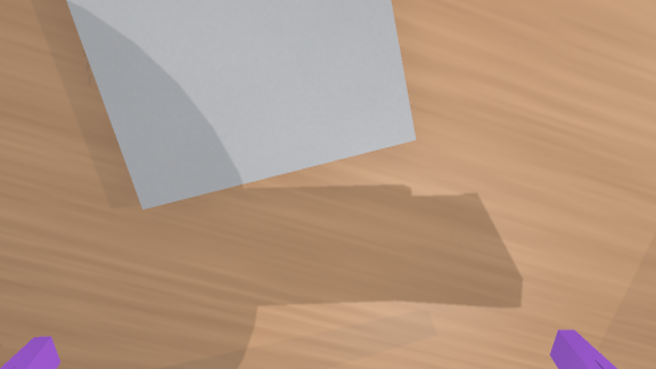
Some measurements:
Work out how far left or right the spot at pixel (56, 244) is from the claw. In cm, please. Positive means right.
-5.5
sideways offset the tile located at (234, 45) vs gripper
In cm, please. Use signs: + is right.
-1.3
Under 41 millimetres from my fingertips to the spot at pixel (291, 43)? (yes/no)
No.
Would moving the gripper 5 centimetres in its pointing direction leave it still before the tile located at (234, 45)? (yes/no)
No.
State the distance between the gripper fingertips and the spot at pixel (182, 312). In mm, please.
32
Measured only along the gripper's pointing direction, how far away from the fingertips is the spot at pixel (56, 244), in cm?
1.6
